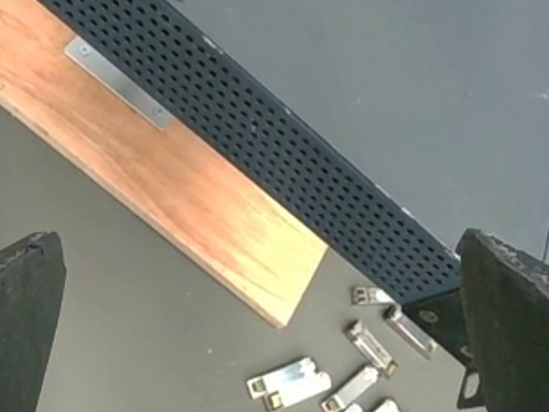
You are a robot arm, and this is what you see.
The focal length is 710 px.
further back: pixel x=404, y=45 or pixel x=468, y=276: pixel x=404, y=45
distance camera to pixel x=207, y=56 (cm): 22.2
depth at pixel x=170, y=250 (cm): 53.9
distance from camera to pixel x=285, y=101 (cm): 22.6
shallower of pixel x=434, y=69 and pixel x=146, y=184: pixel x=434, y=69
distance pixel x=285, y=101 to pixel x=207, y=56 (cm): 2.9
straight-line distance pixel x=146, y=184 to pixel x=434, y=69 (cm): 30.9
